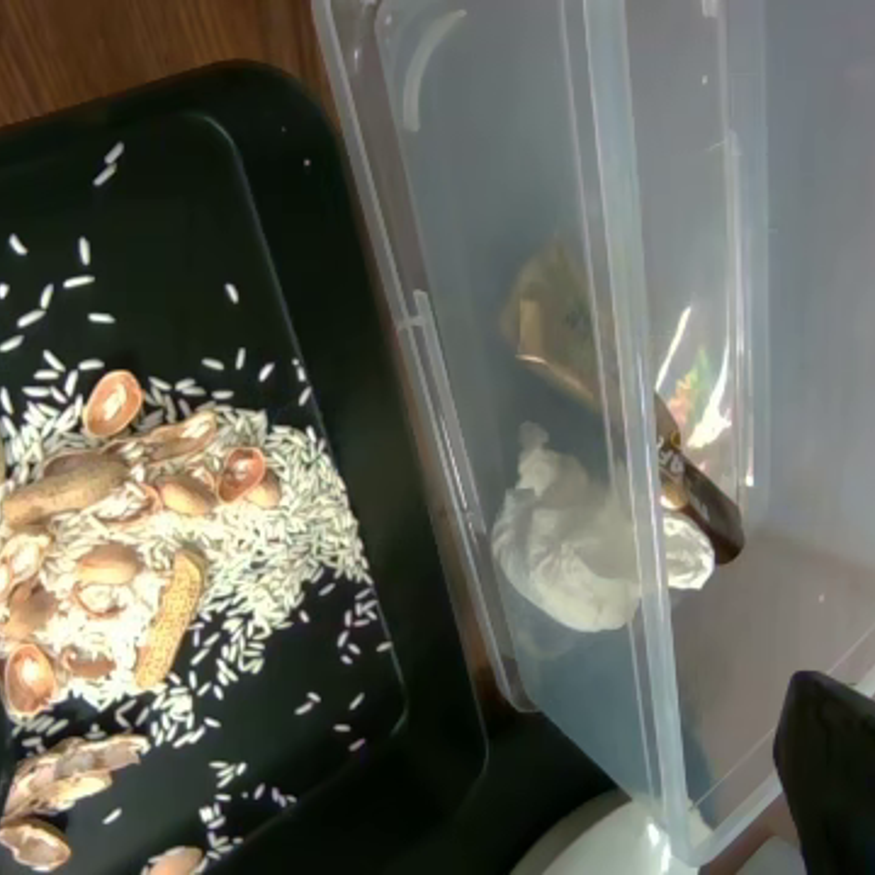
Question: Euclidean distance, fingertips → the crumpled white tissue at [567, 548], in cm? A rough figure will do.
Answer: 20 cm

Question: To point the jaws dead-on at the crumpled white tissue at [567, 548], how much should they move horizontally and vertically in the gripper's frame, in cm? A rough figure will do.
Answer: 6 cm right, then 9 cm down

